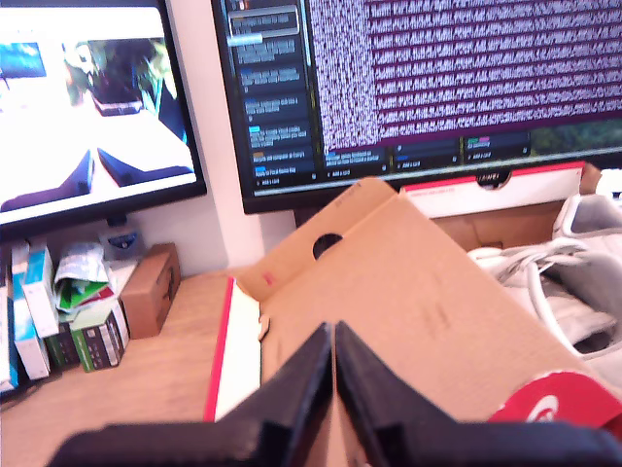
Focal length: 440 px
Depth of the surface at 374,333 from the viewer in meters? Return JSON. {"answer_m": 0.307}
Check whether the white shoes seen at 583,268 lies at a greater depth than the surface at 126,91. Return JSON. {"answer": false}
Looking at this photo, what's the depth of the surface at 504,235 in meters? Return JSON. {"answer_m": 0.514}
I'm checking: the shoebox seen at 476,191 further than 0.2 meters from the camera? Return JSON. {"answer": true}
